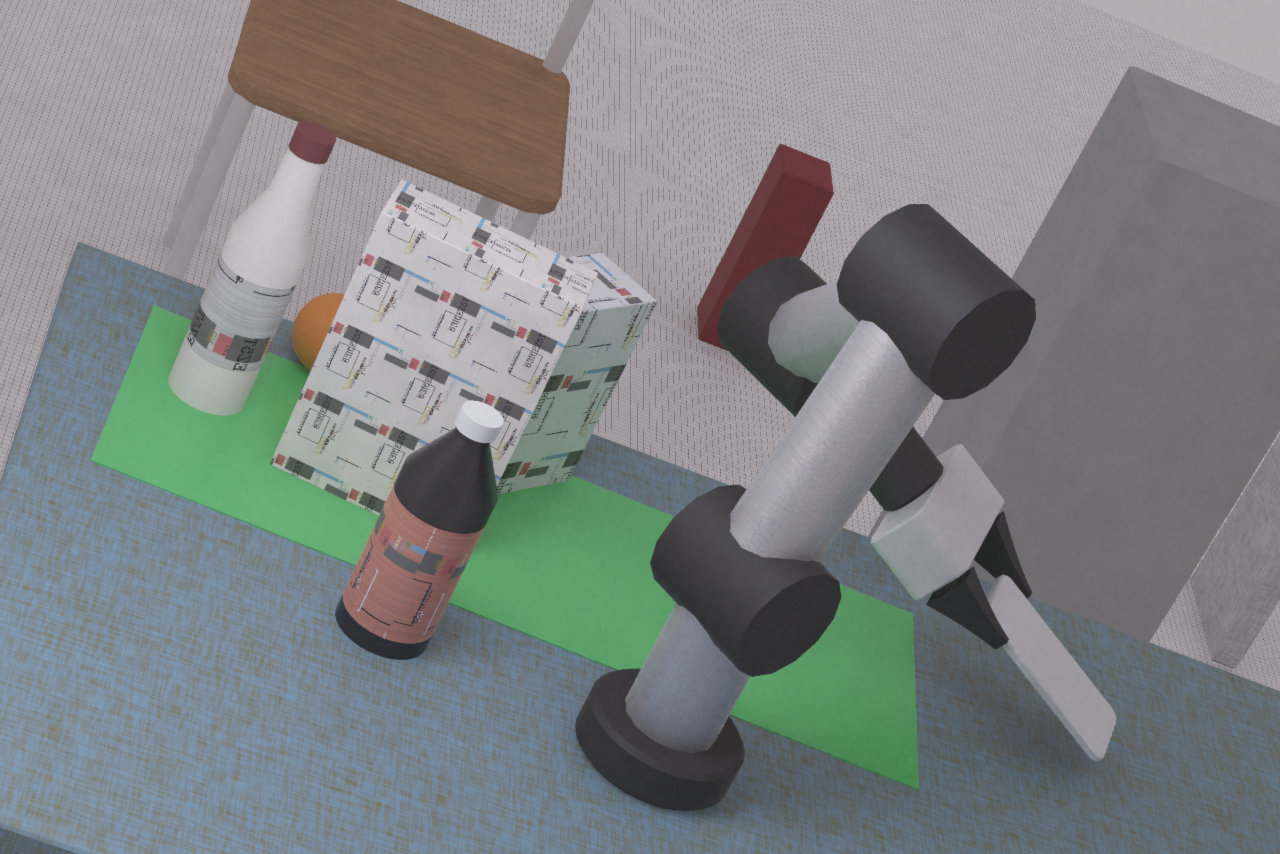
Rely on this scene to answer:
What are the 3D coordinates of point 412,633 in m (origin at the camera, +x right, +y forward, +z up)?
(-0.156, 2.267, -0.142)

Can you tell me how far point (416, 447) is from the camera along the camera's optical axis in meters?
2.387

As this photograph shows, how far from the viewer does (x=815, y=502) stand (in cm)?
217.5

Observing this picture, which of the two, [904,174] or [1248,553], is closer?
[1248,553]

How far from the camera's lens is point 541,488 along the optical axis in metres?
2.549

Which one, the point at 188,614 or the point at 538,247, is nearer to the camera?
the point at 188,614

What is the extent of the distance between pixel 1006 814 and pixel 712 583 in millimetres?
379

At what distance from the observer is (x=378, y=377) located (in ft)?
7.767

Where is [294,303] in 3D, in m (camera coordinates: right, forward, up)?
(-0.481, 4.598, 0.172)

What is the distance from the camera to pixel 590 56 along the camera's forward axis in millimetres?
5760

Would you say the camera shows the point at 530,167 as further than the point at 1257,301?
Yes

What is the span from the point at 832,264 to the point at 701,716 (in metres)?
3.256

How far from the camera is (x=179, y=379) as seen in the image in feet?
7.991

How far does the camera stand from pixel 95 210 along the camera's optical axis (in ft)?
15.028

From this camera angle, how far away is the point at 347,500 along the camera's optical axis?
7.925 feet

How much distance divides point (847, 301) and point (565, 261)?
0.278m

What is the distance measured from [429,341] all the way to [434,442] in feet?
0.458
